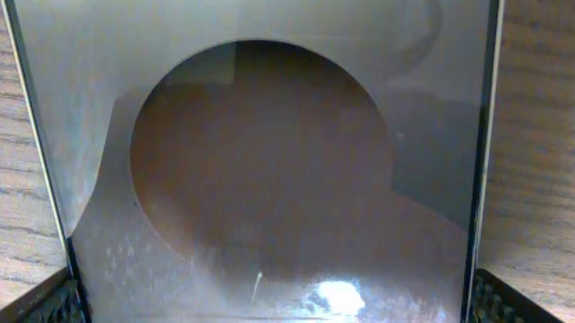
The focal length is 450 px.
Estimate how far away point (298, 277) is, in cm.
8.6
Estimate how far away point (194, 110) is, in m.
0.075
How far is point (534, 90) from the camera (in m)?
0.082
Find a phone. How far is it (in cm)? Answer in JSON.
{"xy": [257, 22], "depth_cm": 7.0}
